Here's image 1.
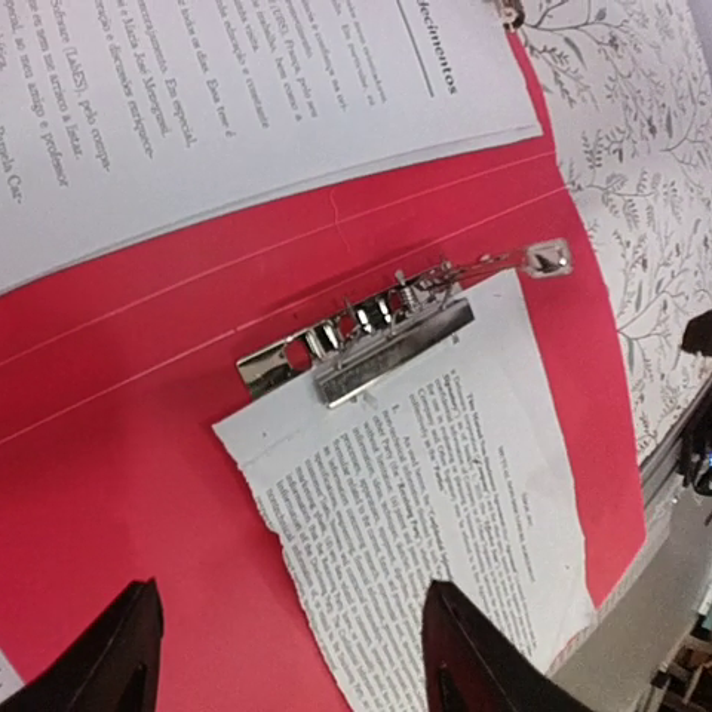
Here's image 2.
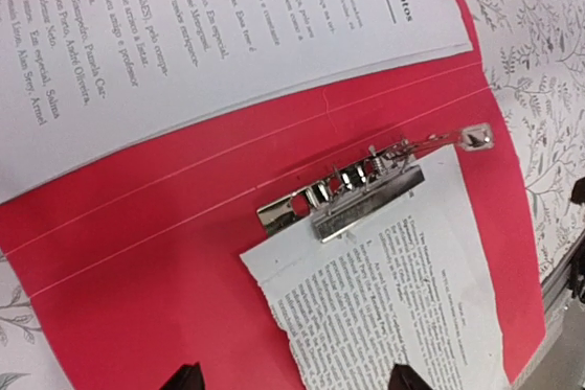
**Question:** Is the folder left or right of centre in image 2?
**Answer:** left

